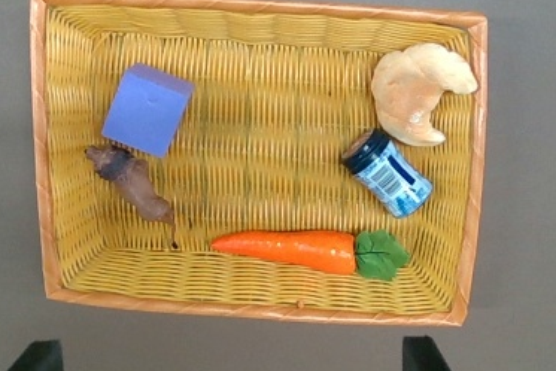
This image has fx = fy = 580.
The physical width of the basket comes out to 39.4 centimetres.
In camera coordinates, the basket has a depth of 55.5 centimetres.
